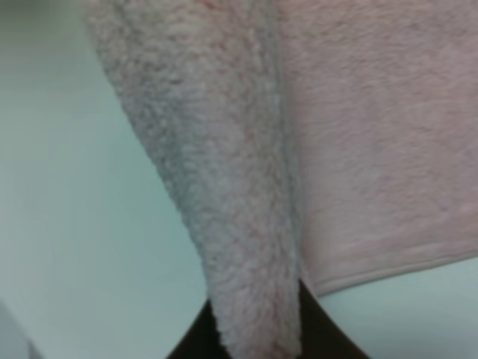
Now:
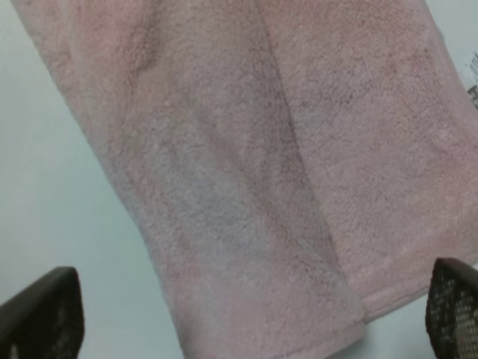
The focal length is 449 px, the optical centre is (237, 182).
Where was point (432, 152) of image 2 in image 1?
out of view
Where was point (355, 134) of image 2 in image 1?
[456, 74]
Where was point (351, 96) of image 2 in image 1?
[465, 30]
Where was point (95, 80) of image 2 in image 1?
out of view
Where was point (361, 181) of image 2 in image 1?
[446, 127]
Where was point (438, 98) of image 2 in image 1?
out of view
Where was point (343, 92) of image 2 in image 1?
[458, 23]
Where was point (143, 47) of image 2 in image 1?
out of view
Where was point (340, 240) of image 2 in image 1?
[404, 184]
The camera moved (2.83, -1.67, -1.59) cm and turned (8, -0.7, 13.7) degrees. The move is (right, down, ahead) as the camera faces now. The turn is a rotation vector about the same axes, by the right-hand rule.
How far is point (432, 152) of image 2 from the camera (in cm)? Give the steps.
Match in image 1: out of view, so can't triangulate
Estimated depth ≈ 20.9 cm
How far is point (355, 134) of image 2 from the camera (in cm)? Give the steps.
Match in image 1: (456, 74)
Lens distortion: small
Without the rotation = (456, 74) rotated by (-8, 0.7, -13.7) degrees = (432, 90)
Disparity in x = 432 − 355 = 77 px
Pixels from centre = 432 − 237 = 195 px
Depth = (focal length × move right − pixels from centre × move ahead) / disparity = (449 × 2.83 − 195 × (-1.59)) / 77 = (1270.67 − (-310.05)) / 77 = 1580.72 / 77 = 20.5 cm
